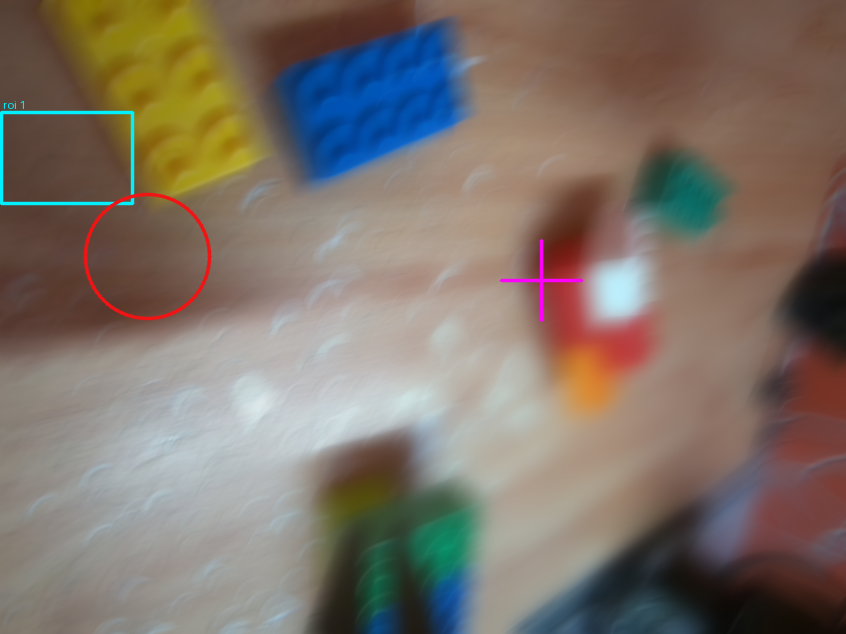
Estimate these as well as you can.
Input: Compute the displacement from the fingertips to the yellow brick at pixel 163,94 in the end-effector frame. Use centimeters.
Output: Left 5.6 centimetres, then up 9.5 centimetres, then forward 5.2 centimetres
